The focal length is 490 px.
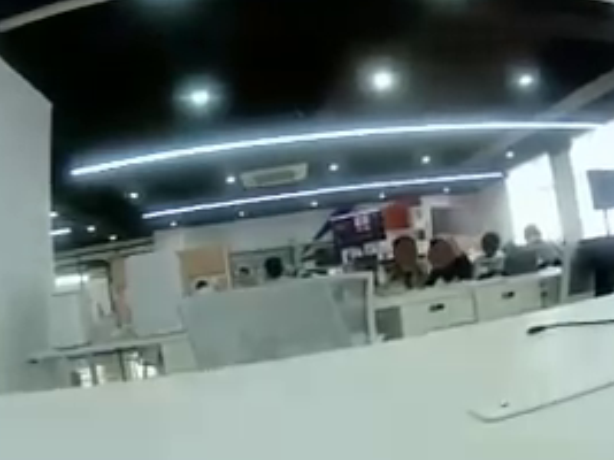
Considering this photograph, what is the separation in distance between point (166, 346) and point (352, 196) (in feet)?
13.312

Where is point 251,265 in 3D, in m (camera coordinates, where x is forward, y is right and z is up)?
(5.869, -0.674, -0.424)

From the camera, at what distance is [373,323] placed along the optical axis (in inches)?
89.45

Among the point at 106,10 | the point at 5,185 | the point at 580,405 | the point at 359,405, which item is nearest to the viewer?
the point at 580,405

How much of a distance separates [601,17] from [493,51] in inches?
44.05

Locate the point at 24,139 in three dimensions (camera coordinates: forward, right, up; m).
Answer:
(2.820, -1.921, 0.634)

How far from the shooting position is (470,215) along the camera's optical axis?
595.9cm

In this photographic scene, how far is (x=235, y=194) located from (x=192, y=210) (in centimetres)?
56.9

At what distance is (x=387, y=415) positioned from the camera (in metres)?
0.478

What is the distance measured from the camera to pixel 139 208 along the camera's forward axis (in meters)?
5.794

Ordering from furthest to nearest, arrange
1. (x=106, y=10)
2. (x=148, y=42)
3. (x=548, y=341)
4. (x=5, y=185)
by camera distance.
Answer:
(x=148, y=42), (x=106, y=10), (x=5, y=185), (x=548, y=341)

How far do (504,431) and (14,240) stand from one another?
299.9 cm

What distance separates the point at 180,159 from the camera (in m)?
5.385

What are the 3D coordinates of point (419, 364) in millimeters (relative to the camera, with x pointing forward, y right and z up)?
(711, 171, -207)

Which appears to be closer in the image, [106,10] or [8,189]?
[8,189]

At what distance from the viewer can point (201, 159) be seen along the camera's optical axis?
17.948ft

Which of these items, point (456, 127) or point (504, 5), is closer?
point (504, 5)

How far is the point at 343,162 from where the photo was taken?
5937 mm

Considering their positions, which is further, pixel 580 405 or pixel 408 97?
pixel 408 97

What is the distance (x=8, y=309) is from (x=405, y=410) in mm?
2677

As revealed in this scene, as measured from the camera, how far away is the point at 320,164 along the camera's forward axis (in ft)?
19.471

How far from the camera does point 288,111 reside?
514.4 centimetres

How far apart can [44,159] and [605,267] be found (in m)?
3.707
